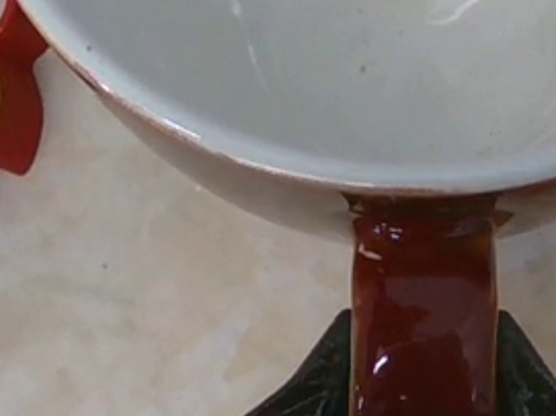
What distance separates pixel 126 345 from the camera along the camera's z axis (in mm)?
217

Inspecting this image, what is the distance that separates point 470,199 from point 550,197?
12 mm

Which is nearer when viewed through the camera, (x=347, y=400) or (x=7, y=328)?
(x=347, y=400)

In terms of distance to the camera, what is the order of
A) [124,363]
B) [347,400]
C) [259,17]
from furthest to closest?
[124,363] > [259,17] > [347,400]

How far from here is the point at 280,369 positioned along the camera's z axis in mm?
207

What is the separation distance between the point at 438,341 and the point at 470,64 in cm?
7.5

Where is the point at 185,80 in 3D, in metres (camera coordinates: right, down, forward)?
(-0.013, -0.019, 0.135)

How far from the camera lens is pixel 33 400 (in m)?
0.221

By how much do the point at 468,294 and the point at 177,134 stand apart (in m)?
0.038

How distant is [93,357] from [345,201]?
132mm

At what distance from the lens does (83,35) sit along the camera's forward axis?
0.108 metres

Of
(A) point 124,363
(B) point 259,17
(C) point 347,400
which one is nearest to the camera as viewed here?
(C) point 347,400

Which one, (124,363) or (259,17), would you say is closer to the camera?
(259,17)

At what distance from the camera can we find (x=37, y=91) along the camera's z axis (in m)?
0.231

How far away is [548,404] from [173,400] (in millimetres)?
127

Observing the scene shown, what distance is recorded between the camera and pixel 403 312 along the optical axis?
10.3 centimetres

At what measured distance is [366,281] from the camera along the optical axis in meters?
0.104

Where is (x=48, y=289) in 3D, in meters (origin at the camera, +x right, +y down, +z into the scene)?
(-0.052, 0.019, 0.224)

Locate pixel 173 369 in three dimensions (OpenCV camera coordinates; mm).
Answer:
(-23, 37, 213)

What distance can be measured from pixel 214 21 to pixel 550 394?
8.3 centimetres

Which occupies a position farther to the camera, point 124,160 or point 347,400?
point 124,160

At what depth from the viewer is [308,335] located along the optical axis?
206mm

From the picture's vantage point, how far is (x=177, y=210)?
0.716 feet
